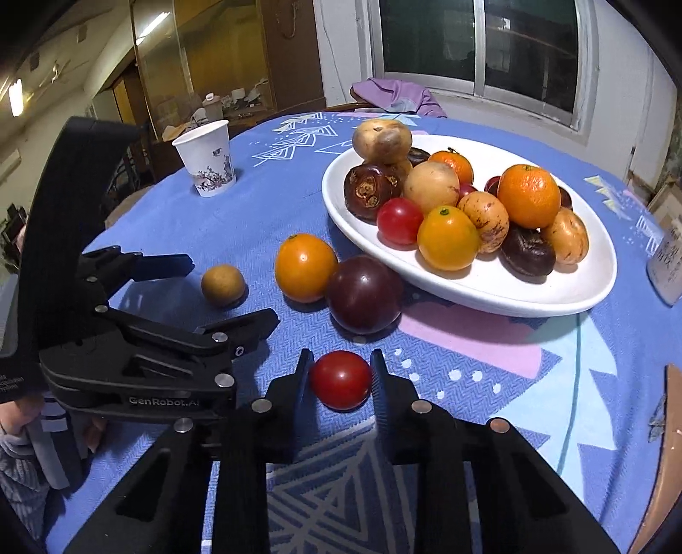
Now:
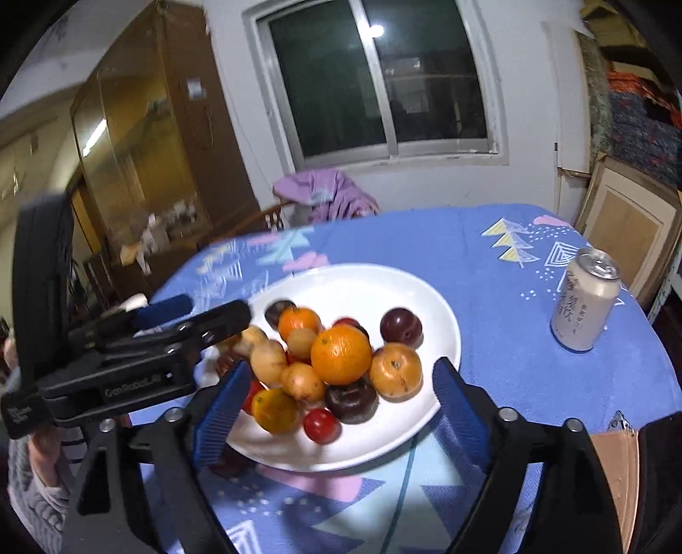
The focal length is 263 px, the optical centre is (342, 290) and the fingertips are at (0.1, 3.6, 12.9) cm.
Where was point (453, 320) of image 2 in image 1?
[599, 222]
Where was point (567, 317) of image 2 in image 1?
[666, 264]
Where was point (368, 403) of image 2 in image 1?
[551, 258]
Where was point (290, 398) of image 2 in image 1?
[475, 227]
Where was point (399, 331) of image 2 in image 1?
[567, 203]
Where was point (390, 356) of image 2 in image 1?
[568, 217]
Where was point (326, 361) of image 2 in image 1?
[526, 192]
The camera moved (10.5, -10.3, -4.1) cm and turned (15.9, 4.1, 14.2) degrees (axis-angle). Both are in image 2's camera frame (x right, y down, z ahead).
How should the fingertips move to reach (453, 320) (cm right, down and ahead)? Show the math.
Match in image 1: (599, 222)
Lens distortion: too large to triangulate
Depth by eye ≈ 22.5 cm
Right of the camera ≈ 10.2 cm
Down from the camera ≈ 2.7 cm
From the fingertips = (right, down, depth) - fingertips = (10.2, 2.7, 22.5) - (0.1, 3.6, 12.9) = (10.1, -0.9, 9.6) cm
Between the fingers? no
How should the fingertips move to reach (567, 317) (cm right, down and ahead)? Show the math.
Match in image 1: (666, 264)
Lens distortion: too large to triangulate
Depth by eye ≈ 18.4 cm
Right of the camera ≈ 21.7 cm
Down from the camera ≈ 2.6 cm
From the fingertips = (right, down, depth) - fingertips = (21.7, 2.6, 18.4) - (0.1, 3.6, 12.9) = (21.6, -1.0, 5.5) cm
Between the fingers? no
